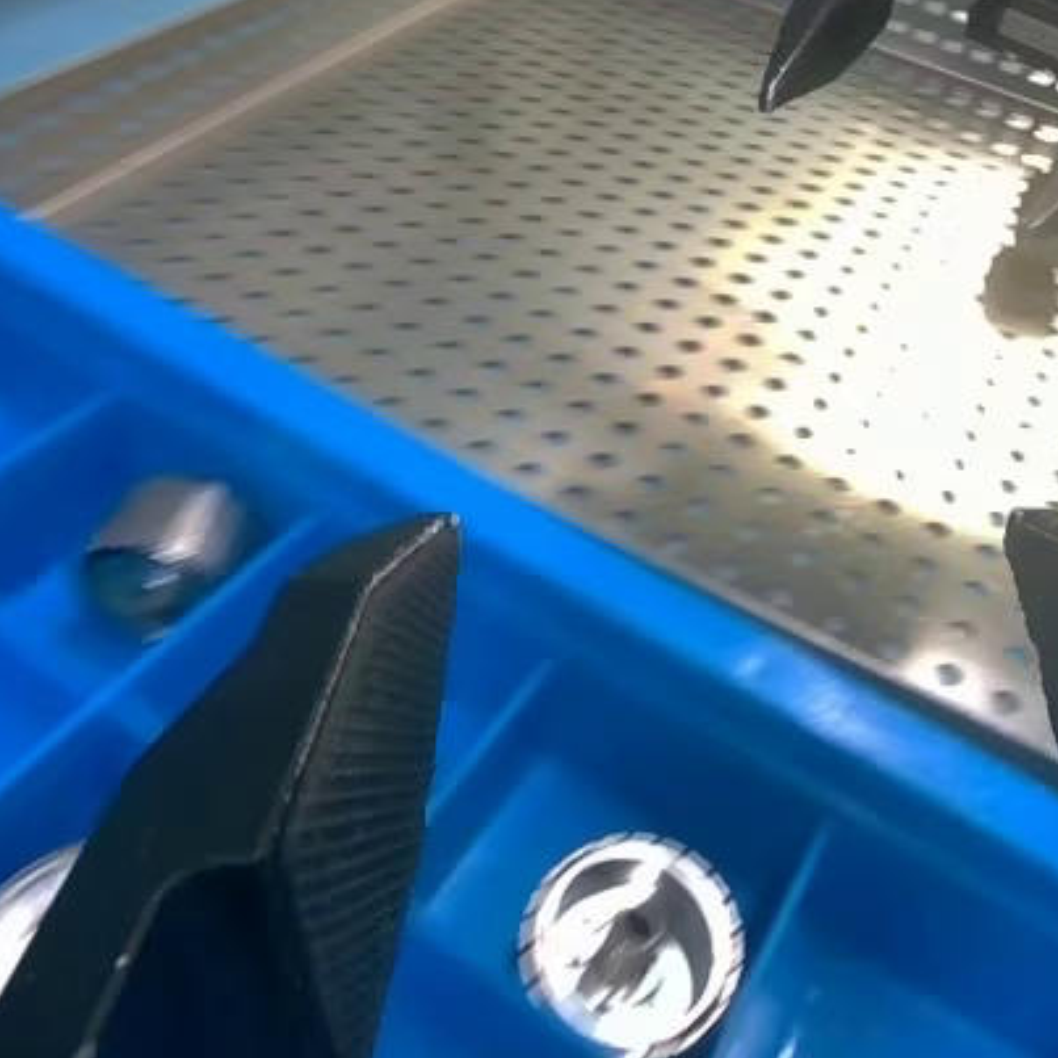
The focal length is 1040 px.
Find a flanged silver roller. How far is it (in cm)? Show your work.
Pixel: (634, 922)
Edge pixels: (551, 870), (721, 1015)
Span in the image = sqrt((721 - 551)**2 + (1015 - 870)**2) = 223 px
Physical span ~ 3.6 cm
Distance from the camera = focal length * physical span / span in the image = 1040 * 3.6 / 223 = 16.8 cm
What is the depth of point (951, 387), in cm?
32.8
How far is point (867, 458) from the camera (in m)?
0.300
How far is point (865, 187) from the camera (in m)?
0.412
